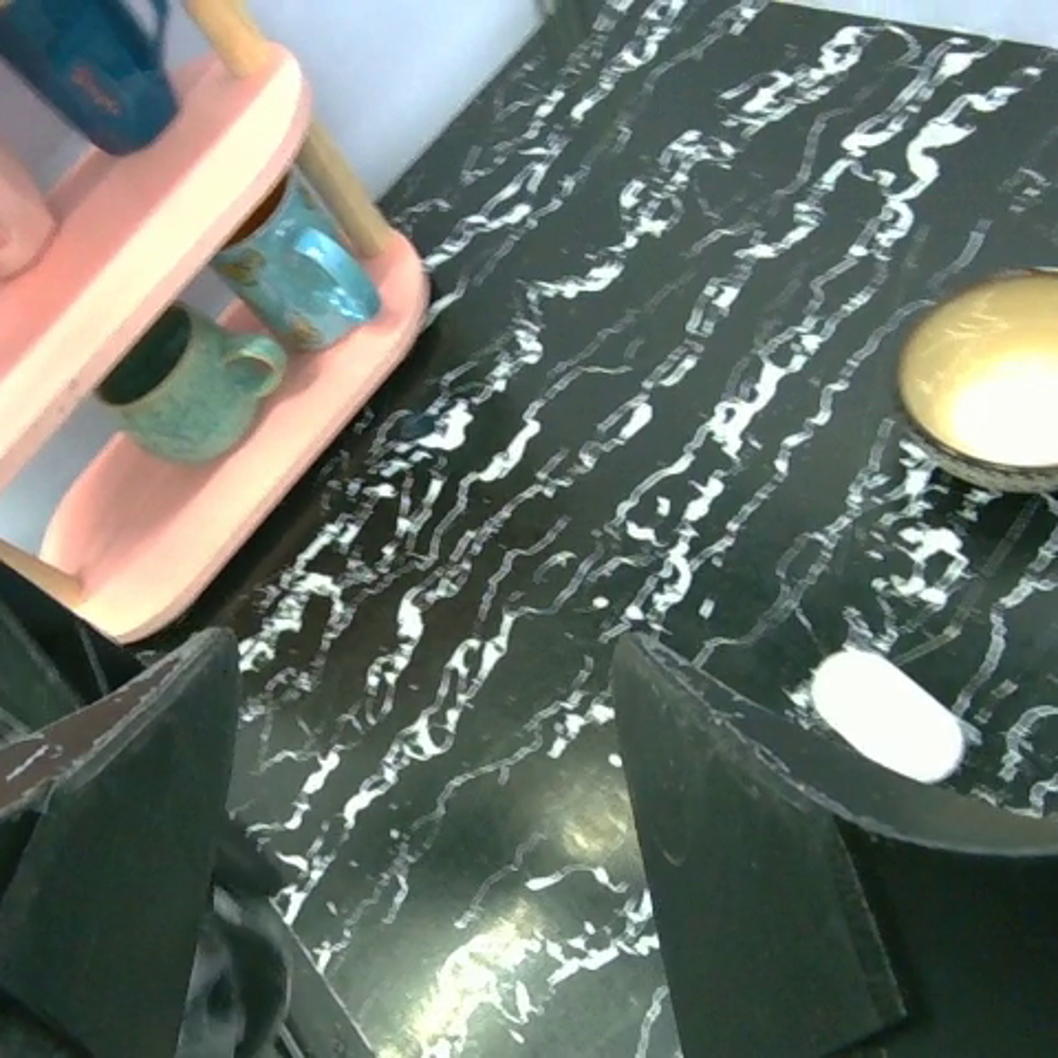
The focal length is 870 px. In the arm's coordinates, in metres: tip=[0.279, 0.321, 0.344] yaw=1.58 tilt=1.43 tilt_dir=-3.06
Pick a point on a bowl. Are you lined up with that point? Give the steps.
Bowl: at (1012, 373)
Spot straight below the gripper: (733, 907)
Offset right in the picture ~ 0.183 m
Offset up in the picture ~ 0.230 m
Picture right, in the arm's axes = (cos(yaw), sin(yaw)) = (cos(1.58), sin(1.58)) = (-0.009, 1.000)
Picture up, in the arm's axes = (-sin(yaw), cos(yaw)) = (-1.000, -0.009)
Move = offset right * picture right + offset up * picture up = 0.183 * (-0.009, 1.000) + 0.230 * (-1.000, -0.009) = (-0.232, 0.181) m
New position = tip + move = (0.279, 0.321) + (-0.232, 0.181) = (0.047, 0.502) m
Length of the move = sqrt((-0.232)**2 + 0.181**2) = 0.294 m
Lined up (within 0.02 m)? 0.294 >= 0.02, so no
